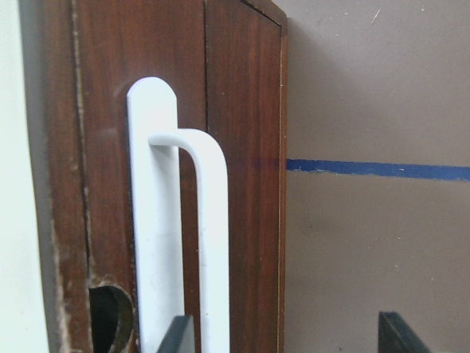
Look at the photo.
> how far till the fingertips are even with the drawer at column 243, row 160
[cm] Roughly is fine.
Approx. 9 cm.
> Is the robot's tool lined up with the drawer at column 243, row 160, allowing 4 cm of error? Answer yes or no.
No.
